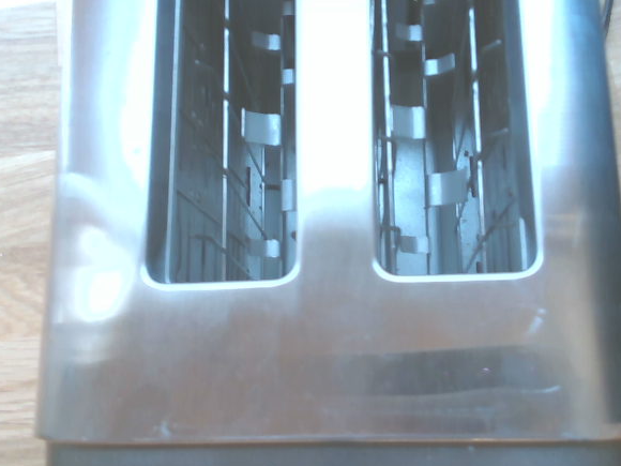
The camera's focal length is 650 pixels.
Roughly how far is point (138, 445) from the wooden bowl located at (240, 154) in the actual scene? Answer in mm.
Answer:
I can't answer that: there isn't a wooden bowl in the photo.
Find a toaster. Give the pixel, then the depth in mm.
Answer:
(327, 347), 149 millimetres
